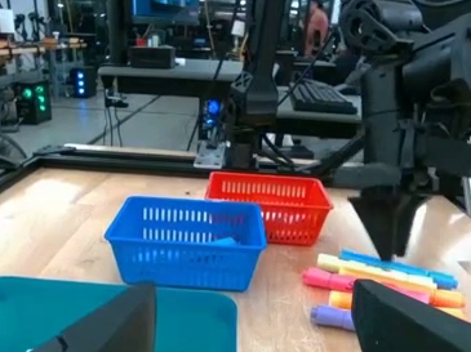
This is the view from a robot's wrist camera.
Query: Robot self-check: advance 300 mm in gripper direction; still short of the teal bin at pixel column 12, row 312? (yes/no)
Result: no
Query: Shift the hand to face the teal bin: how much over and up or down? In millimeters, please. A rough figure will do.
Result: left: 162 mm, down: 116 mm
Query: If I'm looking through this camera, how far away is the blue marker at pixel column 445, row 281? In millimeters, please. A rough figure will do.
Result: about 433 mm
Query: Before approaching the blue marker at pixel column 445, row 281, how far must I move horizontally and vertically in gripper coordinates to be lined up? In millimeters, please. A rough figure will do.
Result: right: 232 mm, down: 151 mm
